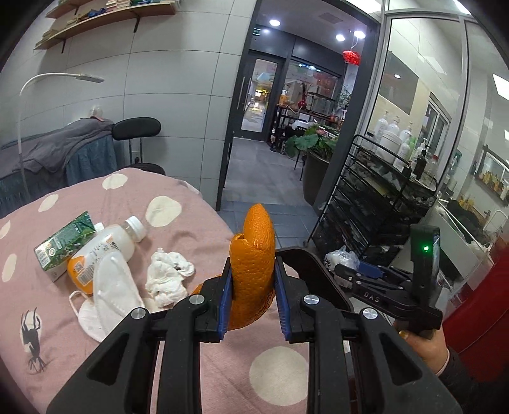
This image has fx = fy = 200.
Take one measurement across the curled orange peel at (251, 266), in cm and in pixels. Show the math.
True size ≈ 2.4 cm
Edge pixels: (230, 266), (273, 267)
Apparent size = √((273 - 230)² + (267 - 266)²) = 43 px
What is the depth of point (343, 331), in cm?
6.0
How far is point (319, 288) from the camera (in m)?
0.538
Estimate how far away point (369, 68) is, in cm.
102.9
